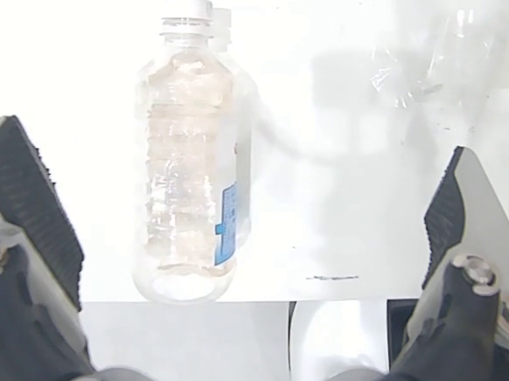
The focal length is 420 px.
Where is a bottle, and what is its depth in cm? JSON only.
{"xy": [186, 93], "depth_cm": 23.4}
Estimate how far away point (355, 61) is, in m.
0.271
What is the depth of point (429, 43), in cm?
26.4
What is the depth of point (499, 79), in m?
0.263
